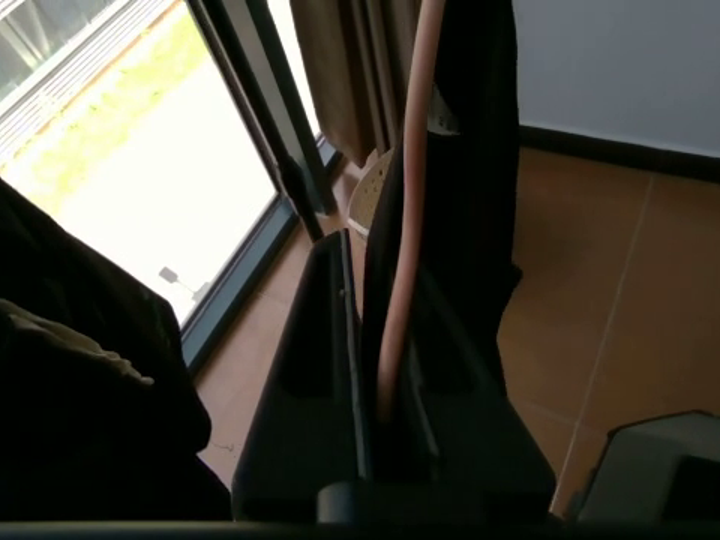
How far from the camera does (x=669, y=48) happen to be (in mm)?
1203

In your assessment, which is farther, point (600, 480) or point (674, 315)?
point (674, 315)

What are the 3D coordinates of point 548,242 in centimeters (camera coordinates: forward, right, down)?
(144.6, 53.9, -8.0)

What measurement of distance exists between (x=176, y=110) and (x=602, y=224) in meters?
1.262

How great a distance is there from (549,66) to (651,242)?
21.80 inches

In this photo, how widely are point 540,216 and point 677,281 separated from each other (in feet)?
1.274

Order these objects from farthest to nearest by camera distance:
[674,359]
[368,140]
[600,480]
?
[368,140] → [674,359] → [600,480]

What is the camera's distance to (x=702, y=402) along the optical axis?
1.129 metres

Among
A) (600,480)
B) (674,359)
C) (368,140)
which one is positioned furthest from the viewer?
(368,140)

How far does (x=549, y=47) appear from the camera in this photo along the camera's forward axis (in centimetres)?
132.8

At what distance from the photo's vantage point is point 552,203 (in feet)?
4.993

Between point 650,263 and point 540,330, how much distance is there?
1.151 feet

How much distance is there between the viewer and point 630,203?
1461 mm

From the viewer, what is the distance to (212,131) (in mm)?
1487

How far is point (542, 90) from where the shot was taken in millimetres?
1437

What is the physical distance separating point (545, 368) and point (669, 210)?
1.983 ft

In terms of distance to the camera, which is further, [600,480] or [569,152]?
[569,152]

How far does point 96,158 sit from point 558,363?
4.220 ft

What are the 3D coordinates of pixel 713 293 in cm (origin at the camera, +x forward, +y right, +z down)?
(126.4, 87.5, 5.8)

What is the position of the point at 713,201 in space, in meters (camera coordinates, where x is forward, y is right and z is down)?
(1.405, 0.972, -0.188)

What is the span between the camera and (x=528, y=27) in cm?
130.5

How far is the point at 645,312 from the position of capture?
127.0 cm
